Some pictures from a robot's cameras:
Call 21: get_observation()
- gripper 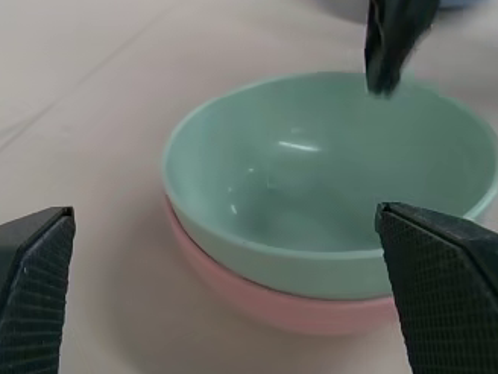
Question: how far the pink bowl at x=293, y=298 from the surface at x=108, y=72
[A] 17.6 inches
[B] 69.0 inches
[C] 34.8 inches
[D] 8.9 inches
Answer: [D] 8.9 inches

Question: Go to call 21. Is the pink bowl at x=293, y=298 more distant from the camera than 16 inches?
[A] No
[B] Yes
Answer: [A] No

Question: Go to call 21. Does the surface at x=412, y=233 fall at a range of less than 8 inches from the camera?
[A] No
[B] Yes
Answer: [B] Yes

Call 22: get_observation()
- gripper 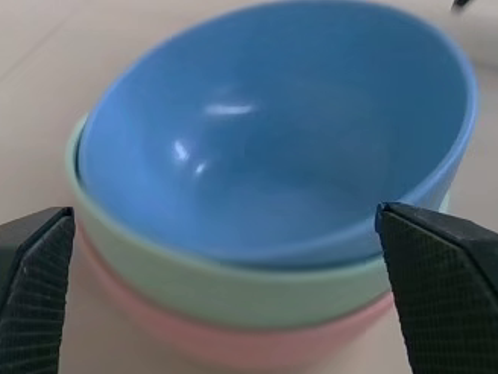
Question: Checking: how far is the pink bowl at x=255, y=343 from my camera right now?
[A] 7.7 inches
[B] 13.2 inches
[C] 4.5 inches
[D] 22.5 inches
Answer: [A] 7.7 inches

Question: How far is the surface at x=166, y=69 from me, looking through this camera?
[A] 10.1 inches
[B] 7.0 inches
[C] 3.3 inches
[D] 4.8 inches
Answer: [A] 10.1 inches

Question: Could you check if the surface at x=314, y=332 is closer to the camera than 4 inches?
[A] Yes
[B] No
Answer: [B] No

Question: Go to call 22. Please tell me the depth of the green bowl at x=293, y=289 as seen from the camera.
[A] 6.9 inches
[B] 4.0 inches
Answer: [A] 6.9 inches

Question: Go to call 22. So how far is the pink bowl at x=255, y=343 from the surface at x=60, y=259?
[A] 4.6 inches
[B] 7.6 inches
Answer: [A] 4.6 inches

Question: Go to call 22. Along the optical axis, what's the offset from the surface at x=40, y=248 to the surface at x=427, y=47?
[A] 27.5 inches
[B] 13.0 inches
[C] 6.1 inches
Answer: [C] 6.1 inches

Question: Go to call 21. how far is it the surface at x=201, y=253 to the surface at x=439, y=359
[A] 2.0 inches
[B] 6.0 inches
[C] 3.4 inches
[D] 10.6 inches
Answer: [B] 6.0 inches

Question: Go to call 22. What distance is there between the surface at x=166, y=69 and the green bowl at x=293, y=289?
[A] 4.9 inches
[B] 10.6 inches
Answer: [A] 4.9 inches

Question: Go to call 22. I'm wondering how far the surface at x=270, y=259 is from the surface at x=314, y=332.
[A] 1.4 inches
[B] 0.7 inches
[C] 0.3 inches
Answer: [A] 1.4 inches

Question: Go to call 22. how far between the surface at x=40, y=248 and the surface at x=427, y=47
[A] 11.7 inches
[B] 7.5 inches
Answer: [B] 7.5 inches

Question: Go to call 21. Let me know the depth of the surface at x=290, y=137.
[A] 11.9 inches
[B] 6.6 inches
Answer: [A] 11.9 inches

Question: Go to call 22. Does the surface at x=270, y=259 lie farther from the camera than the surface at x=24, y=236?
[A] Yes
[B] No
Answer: [A] Yes

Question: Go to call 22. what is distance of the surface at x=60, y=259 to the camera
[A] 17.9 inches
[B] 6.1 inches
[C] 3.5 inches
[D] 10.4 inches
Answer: [C] 3.5 inches

